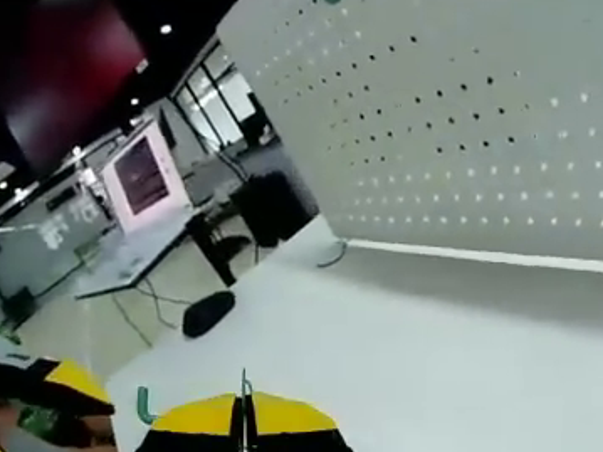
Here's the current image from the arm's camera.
The front-to-back separation from the spot at pixel (x=361, y=108) back to the spot at pixel (x=158, y=204) is 18.0 inches.
From the spot at pixel (x=209, y=145) to the spot at pixel (x=128, y=143) it is 212.0 inches.
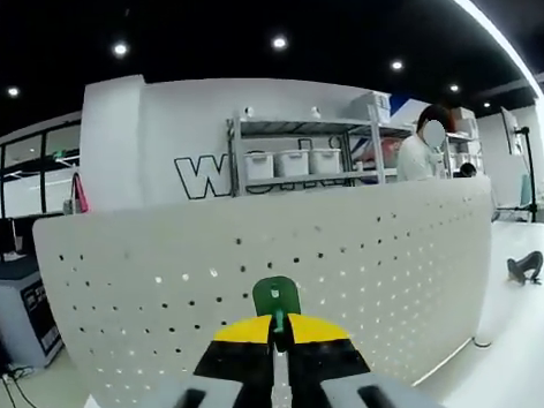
The front-to-back separation from the spot at pixel (x=146, y=263) back to the spot at pixel (x=234, y=100) is 95.8 inches.
From the spot at pixel (x=241, y=77) to the spot at pixel (x=410, y=58) it is 94.0 inches.
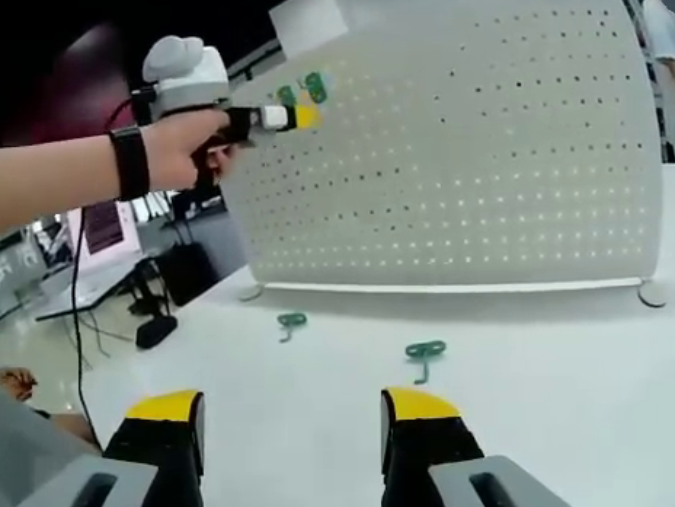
The front-to-back separation from the spot at pixel (x=422, y=254) back to the spot at pixel (x=245, y=41) is 107.4 inches.
From the spot at pixel (x=422, y=254) to the spot at pixel (x=85, y=96) it is 32.3 inches.
